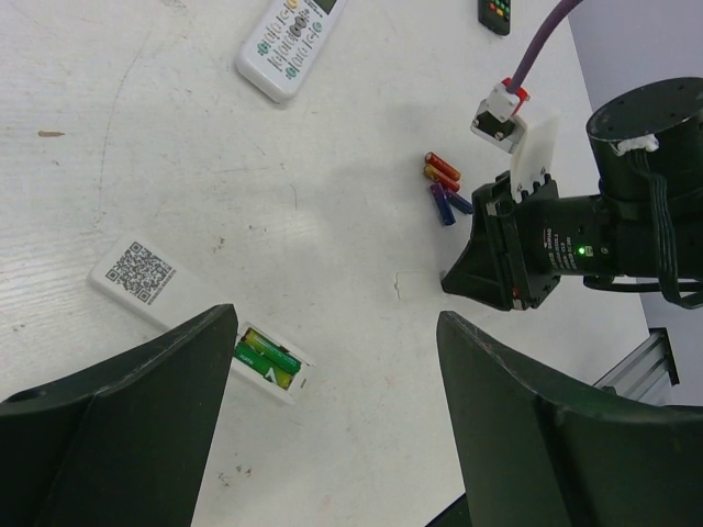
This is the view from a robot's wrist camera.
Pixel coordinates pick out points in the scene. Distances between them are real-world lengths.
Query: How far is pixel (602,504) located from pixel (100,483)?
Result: Straight line: 3.0 in.
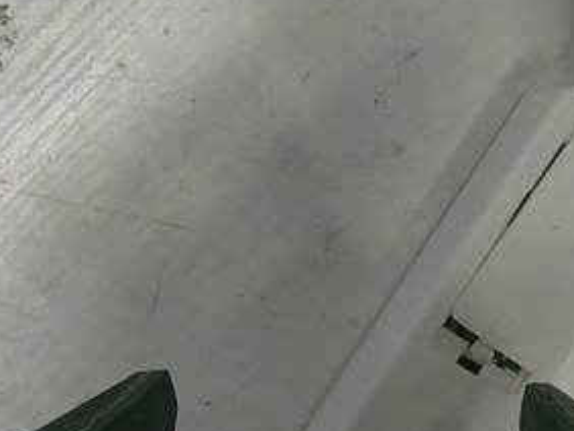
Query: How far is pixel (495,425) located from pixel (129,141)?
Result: Straight line: 3.7 in.
